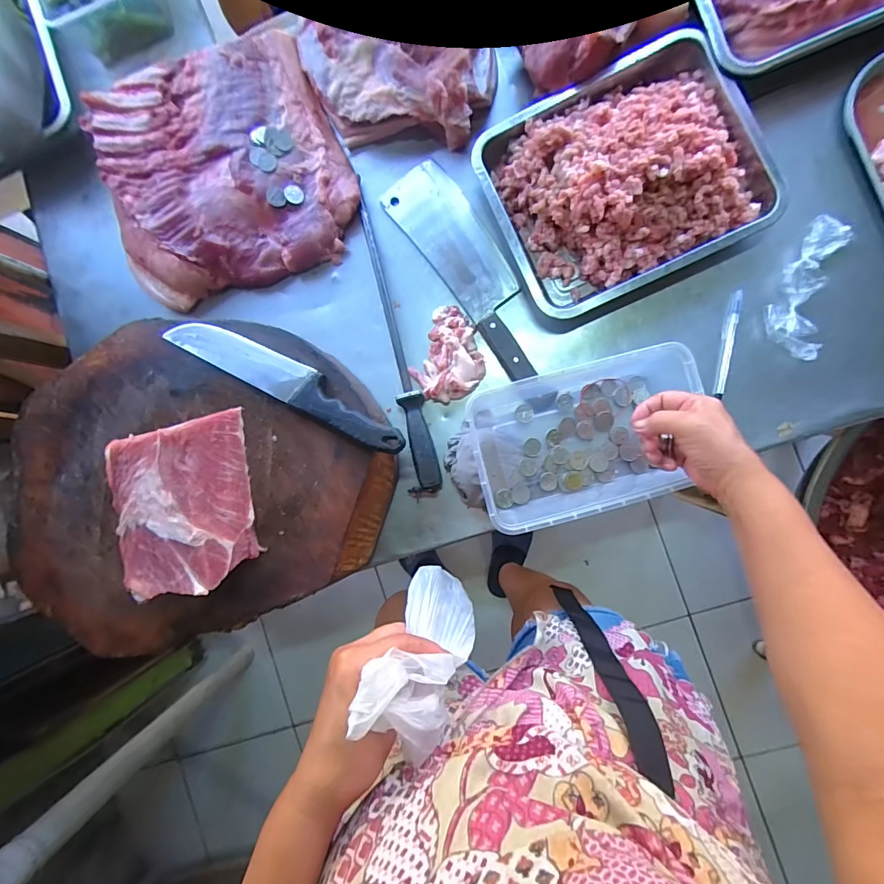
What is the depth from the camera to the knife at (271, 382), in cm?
47.8
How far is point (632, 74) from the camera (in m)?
0.467
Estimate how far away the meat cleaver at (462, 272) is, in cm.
55.2
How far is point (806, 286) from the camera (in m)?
0.489
